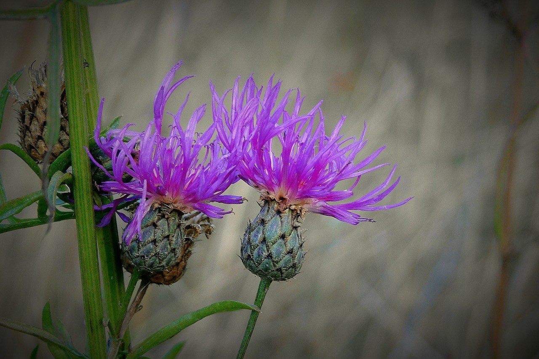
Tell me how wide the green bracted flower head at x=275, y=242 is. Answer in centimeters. Around 1.5 centimeters, I'd say.
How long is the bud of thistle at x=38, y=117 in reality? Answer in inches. around 0.8 inches
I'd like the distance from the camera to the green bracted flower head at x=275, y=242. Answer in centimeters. It's roughly 13.8 centimeters from the lens.
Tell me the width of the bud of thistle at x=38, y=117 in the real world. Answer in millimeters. It measures about 12 millimeters.
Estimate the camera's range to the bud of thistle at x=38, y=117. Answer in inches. Approximately 4.9 inches.
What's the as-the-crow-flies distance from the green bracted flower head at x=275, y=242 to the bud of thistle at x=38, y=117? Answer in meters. ~0.064 meters
